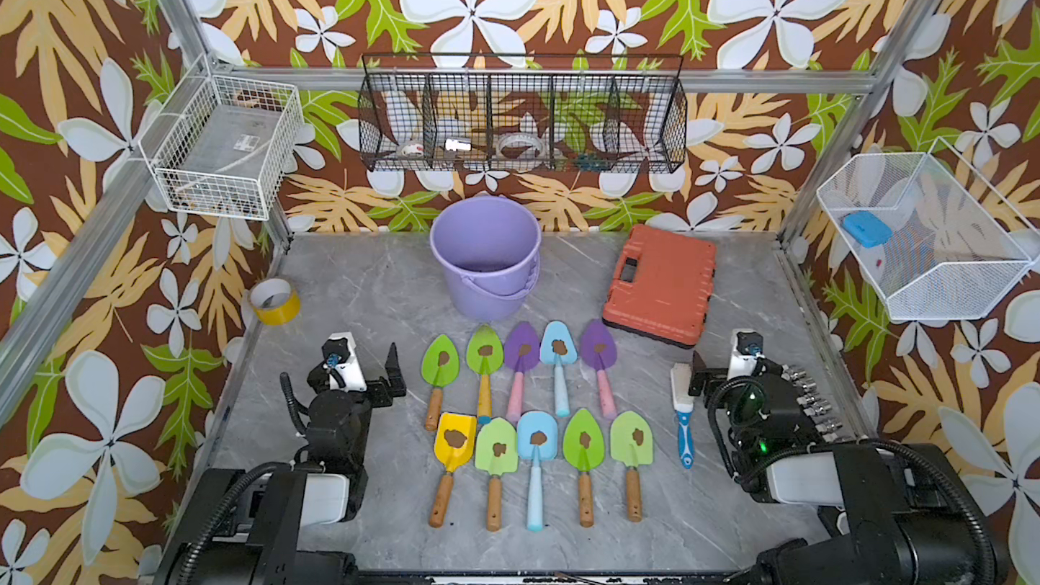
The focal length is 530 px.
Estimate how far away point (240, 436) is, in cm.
92.9
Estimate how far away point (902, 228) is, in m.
0.898
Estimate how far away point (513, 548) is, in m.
0.815
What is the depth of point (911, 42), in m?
0.871
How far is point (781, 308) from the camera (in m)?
1.113
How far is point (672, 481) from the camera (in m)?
0.877
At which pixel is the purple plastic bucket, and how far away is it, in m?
(492, 269), 0.940 m
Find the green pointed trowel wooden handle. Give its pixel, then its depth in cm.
(583, 442), 91.2 cm
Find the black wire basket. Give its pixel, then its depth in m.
(607, 114), 0.981 m
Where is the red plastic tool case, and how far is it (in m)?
(661, 286), 1.059 m
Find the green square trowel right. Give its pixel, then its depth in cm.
(631, 441), 91.8 cm
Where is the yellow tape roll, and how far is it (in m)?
(274, 302), 1.108 m
